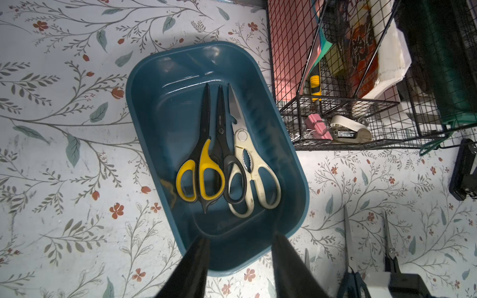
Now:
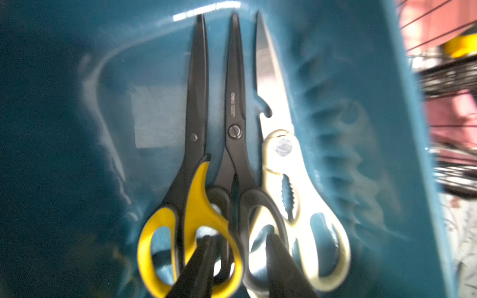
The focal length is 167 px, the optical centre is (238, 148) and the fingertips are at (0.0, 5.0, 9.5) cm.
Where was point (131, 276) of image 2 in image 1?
[172, 192]
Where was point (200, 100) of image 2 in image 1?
[207, 115]
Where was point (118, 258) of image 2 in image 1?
[166, 183]
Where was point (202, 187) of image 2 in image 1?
[207, 151]
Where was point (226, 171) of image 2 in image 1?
[217, 148]
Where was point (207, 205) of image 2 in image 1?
[209, 159]
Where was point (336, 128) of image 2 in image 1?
[262, 125]
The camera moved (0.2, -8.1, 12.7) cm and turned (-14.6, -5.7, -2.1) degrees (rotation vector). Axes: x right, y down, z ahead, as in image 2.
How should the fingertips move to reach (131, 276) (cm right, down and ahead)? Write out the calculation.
Match in image 1: (172, 192)
Lens distortion: small
Without the rotation = (172, 192) rotated by (14.6, 5.7, 2.1) degrees = (192, 146)
Disparity in y = 146 - 276 = -130 px
Pixels from centre = 146 - 148 = -2 px
Depth = (focal length * move down - pixels from centre * move ahead) / disparity = (167 * (-8.1) - (-2) * 12.7) / (-130) = (-1352.7 - (-25.4)) / (-130) = -1327.3 / (-130) = 10.2 cm
Right of the camera ~ -6.5 cm
Down from the camera ~ 7.4 cm
Offset = (right, down, depth) - fingertips = (-6.5, 7.4, 10.2) - (0.0, 5.0, 9.5) = (-6.5, 2.4, 0.7) cm
Between the fingers? no
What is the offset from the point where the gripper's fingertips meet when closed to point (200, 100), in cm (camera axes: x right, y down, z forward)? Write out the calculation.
Match in image 1: (207, 115)
Lens distortion: small, but non-square pixels can throw off triangulation
Depth by eye ~ 10.9 cm
Right of the camera ~ -2.5 cm
Down from the camera ~ -2.9 cm
Offset = (right, down, depth) - fingertips = (-2.5, -2.9, 10.9) - (0.0, 5.0, 9.5) = (-2.5, -7.9, 1.4) cm
Between the fingers? no
